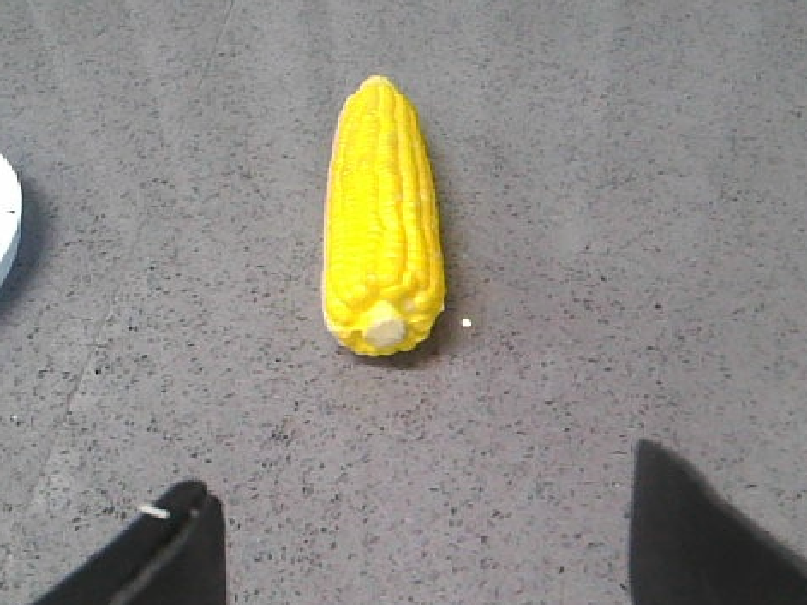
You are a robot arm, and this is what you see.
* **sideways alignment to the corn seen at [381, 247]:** 1.8cm left.
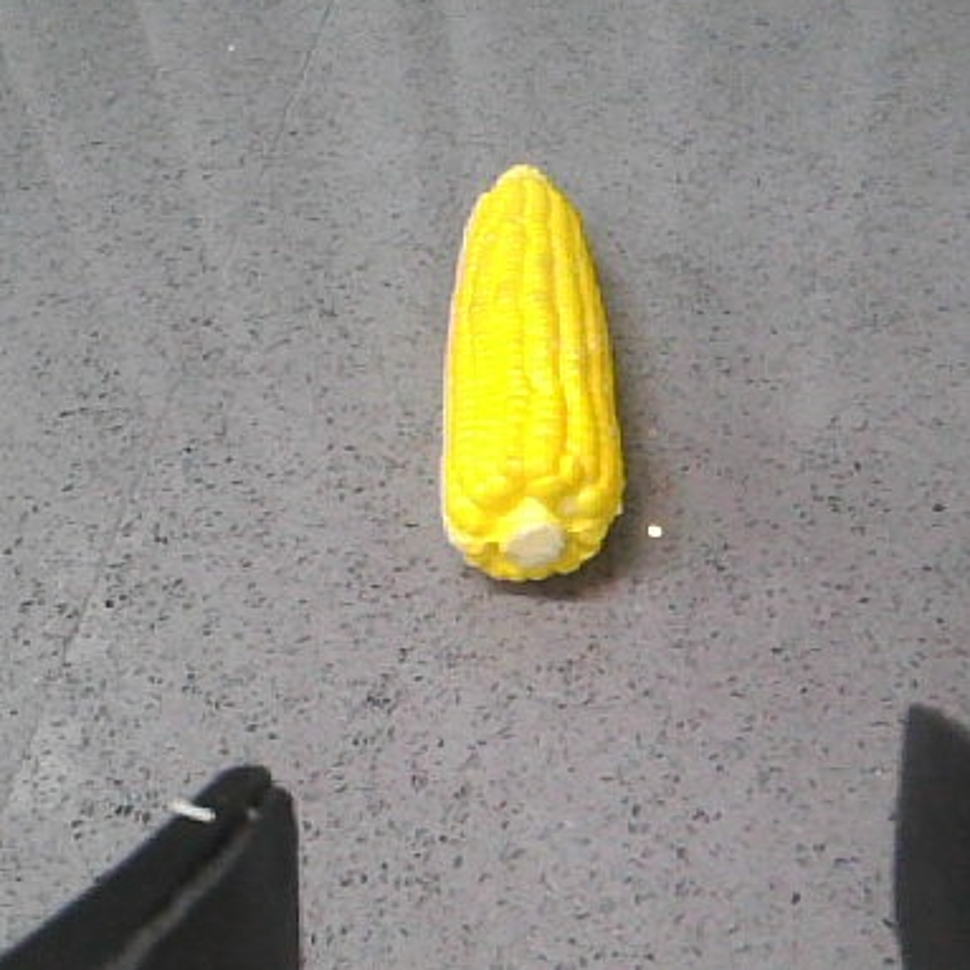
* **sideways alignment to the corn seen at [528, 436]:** 1.8cm left.
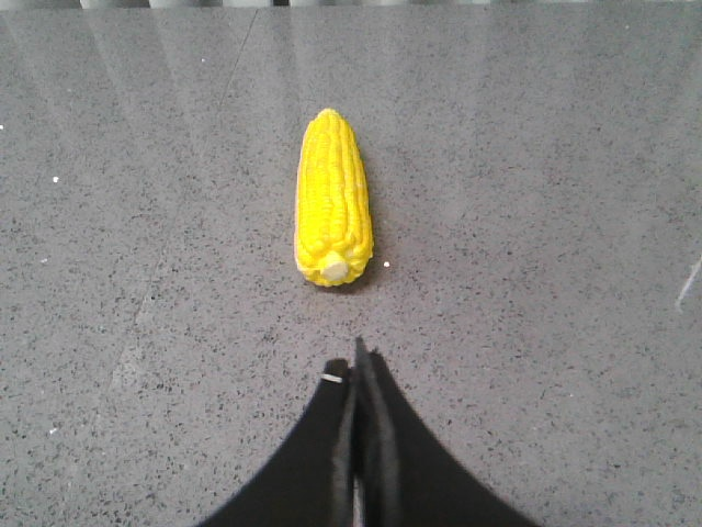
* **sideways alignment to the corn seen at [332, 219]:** 1.3cm left.
